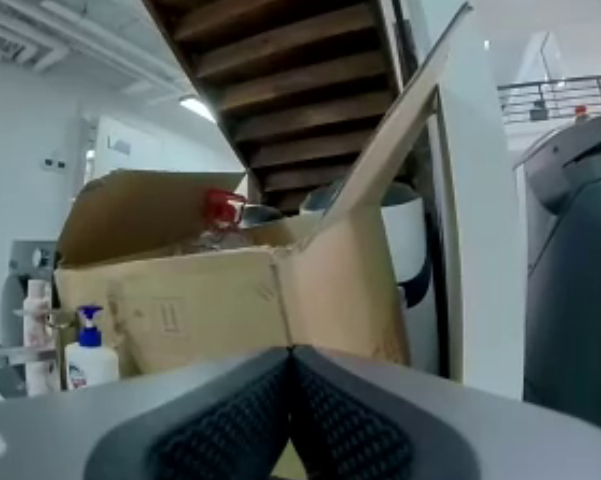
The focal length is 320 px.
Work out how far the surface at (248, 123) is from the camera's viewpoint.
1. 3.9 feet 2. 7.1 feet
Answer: 2
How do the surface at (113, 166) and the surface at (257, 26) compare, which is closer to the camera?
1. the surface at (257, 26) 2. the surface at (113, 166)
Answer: 1
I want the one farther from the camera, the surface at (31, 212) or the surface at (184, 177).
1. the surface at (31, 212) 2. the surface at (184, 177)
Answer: 1
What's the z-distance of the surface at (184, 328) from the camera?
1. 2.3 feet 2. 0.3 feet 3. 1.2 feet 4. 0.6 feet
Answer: 3
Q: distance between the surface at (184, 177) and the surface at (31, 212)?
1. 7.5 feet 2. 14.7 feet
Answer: 1
